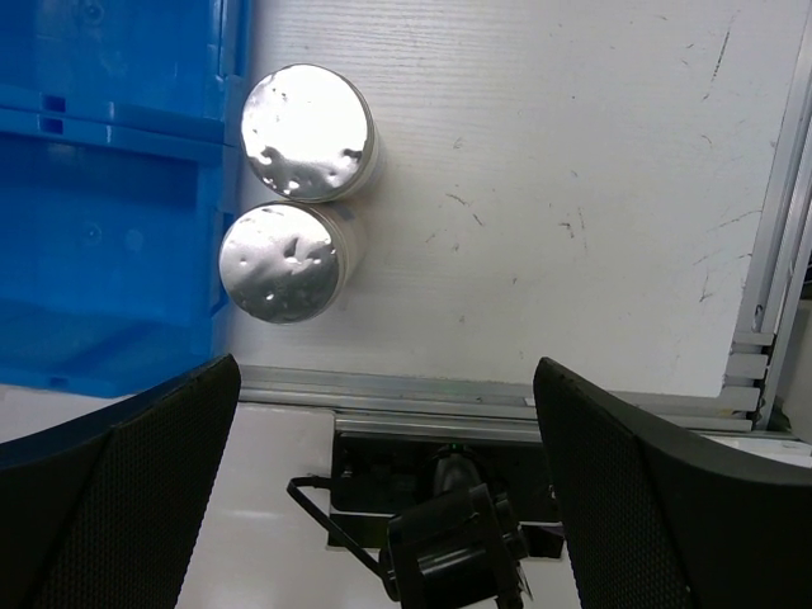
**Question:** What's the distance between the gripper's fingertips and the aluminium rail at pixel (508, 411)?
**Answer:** About 28.1 cm.

